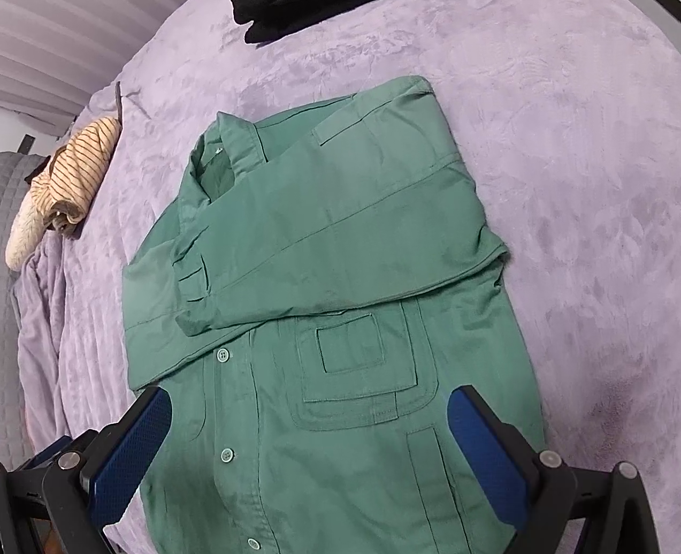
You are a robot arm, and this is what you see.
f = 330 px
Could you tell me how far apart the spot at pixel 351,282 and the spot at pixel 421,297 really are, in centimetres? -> 5.9 centimeters
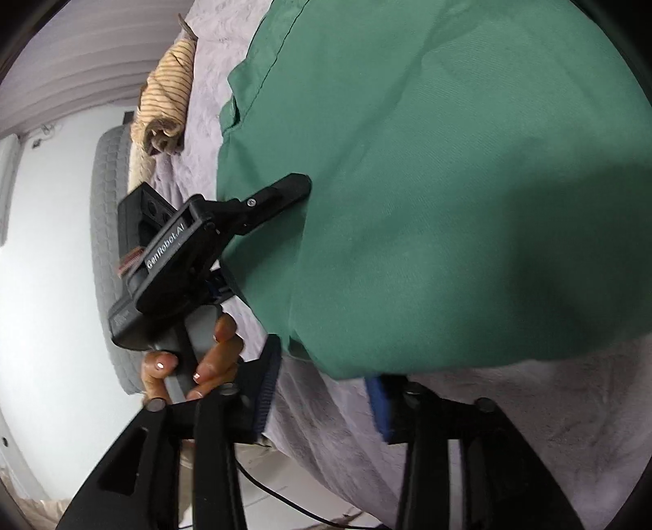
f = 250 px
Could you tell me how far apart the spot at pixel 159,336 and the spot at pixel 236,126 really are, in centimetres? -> 21.5 centimeters
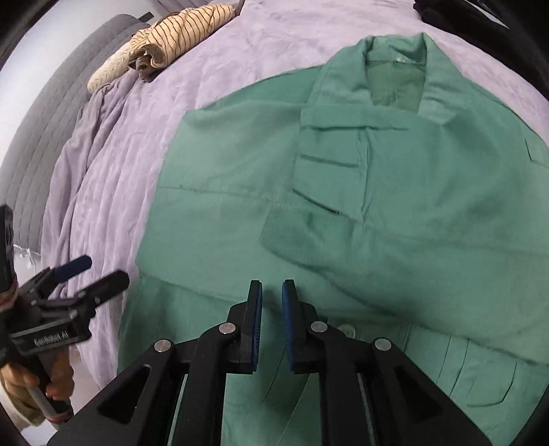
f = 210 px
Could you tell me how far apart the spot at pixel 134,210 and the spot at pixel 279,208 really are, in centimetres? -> 23.1 centimeters
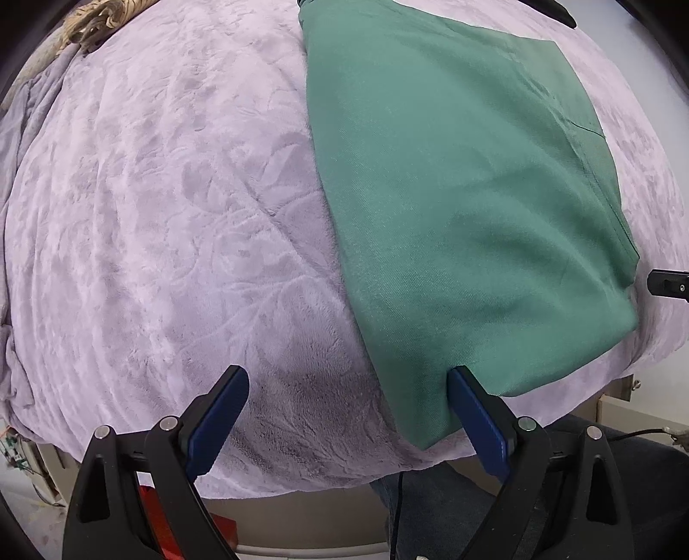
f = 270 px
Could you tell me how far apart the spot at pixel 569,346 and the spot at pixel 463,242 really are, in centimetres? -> 9.5 centimeters
